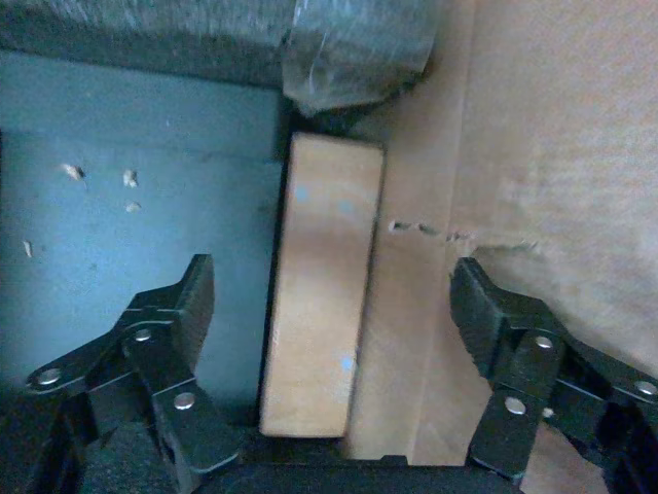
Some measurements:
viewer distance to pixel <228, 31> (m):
0.184
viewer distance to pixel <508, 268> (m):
0.152
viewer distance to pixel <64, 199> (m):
0.264
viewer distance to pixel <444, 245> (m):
0.189
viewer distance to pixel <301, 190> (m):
0.243
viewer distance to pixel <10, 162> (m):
0.256
